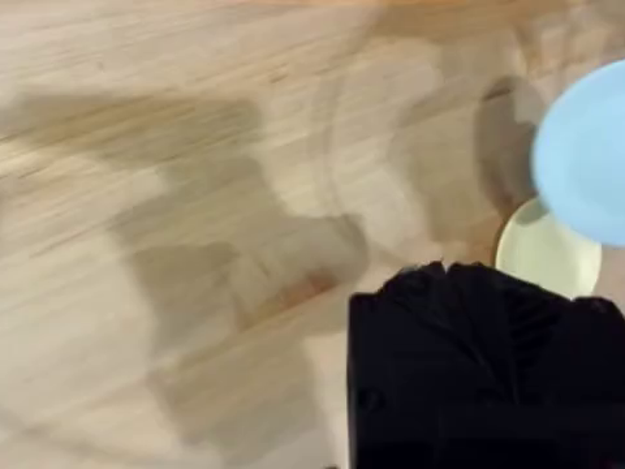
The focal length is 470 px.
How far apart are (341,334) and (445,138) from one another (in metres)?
0.165

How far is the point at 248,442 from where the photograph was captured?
0.327 meters

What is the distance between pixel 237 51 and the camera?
0.975 ft

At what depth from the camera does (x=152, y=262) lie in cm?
29.5

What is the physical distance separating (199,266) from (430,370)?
0.201 m

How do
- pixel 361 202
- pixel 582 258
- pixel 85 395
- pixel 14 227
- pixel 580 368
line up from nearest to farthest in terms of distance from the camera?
1. pixel 580 368
2. pixel 14 227
3. pixel 85 395
4. pixel 361 202
5. pixel 582 258

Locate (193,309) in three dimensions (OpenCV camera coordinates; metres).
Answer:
(-0.075, 0.048, 0.306)

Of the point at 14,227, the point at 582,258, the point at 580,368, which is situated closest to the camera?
the point at 580,368

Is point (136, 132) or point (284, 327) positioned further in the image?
point (284, 327)

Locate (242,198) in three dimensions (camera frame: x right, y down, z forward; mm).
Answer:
(-44, -23, 308)

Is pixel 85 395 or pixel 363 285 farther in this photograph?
pixel 363 285

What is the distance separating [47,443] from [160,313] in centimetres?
9.8

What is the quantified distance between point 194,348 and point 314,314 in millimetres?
82

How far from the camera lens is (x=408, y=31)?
0.335m

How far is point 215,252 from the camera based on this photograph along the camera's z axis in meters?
0.306

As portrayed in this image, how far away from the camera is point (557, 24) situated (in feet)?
1.248

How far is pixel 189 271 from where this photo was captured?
0.302 m

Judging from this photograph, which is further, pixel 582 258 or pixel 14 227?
pixel 582 258

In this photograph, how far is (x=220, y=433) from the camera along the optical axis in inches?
12.61

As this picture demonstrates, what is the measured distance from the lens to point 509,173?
377mm

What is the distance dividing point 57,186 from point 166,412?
15.2 centimetres

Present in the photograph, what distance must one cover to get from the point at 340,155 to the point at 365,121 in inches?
1.19

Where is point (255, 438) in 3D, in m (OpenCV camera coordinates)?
(-0.039, 0.141, 0.328)
